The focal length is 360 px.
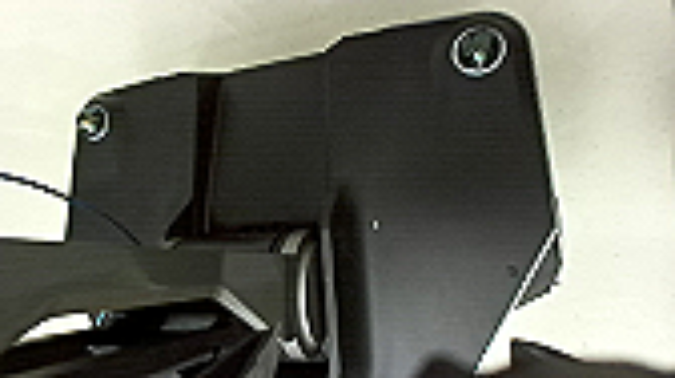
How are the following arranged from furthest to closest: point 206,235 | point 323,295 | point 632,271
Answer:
point 632,271, point 206,235, point 323,295

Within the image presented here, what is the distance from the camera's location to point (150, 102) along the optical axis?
52.4 centimetres

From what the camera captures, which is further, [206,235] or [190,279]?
[206,235]

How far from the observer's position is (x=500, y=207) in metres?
0.375

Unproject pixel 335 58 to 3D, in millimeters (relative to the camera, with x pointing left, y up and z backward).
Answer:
(1, 157, -437)

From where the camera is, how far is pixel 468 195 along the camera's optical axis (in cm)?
38.3

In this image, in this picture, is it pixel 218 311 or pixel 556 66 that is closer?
pixel 218 311

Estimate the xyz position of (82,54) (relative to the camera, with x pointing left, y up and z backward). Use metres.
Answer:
(0.641, 0.338, -0.912)

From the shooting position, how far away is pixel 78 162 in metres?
0.549

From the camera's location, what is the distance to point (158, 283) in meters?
0.217

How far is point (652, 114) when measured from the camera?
57.7 cm

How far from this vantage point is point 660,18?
0.583 metres

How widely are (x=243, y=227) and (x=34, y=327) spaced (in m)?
0.301

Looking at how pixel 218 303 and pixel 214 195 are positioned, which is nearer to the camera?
pixel 218 303

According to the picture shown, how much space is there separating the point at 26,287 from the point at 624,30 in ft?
2.662

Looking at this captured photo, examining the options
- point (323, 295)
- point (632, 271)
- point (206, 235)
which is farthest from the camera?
point (632, 271)

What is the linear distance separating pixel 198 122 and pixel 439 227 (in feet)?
1.134

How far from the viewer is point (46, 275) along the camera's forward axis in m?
0.178

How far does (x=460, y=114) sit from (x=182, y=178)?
356 mm

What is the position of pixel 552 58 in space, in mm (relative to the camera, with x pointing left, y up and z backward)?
(-369, 223, -620)

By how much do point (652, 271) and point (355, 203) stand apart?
0.506 m

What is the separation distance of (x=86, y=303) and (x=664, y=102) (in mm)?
782

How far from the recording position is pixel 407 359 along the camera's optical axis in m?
0.366
